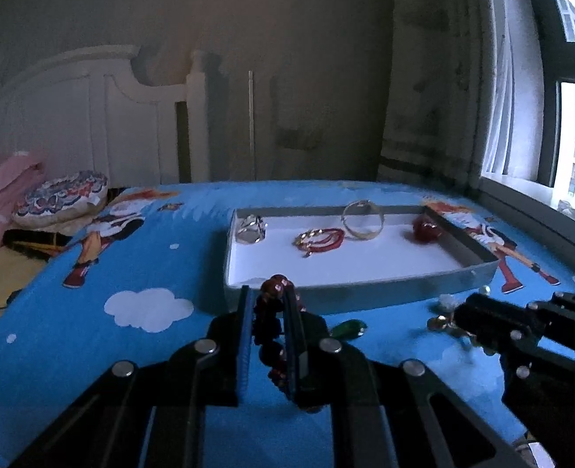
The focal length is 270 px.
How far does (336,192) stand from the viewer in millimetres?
541

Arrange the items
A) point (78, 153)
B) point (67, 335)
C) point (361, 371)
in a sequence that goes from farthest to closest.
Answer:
point (78, 153)
point (67, 335)
point (361, 371)

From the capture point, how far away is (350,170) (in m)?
1.092

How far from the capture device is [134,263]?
0.907ft

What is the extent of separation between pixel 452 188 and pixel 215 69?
0.913 m

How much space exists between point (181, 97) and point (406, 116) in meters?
0.792

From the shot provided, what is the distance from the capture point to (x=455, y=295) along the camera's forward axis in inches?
9.41

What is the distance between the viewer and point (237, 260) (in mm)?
292

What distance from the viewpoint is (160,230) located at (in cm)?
35.9

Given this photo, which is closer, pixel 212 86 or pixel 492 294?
pixel 492 294

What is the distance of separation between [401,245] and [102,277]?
364 mm

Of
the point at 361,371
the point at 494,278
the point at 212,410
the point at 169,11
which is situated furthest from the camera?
the point at 169,11

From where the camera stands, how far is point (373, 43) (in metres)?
0.872

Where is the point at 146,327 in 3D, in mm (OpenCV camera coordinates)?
(-115, 78, 192)

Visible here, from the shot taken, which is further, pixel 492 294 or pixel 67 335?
pixel 492 294

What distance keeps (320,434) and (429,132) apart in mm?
857

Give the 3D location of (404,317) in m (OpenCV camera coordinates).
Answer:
(0.104, 0.073, 0.216)

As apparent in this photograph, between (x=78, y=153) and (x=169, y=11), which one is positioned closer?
(x=169, y=11)

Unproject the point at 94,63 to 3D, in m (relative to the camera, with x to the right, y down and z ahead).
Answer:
(-0.770, -0.696, 0.726)

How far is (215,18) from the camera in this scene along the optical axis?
780 millimetres

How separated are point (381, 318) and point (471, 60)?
670 mm

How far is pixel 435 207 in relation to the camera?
0.492 metres

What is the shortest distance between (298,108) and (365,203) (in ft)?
2.453
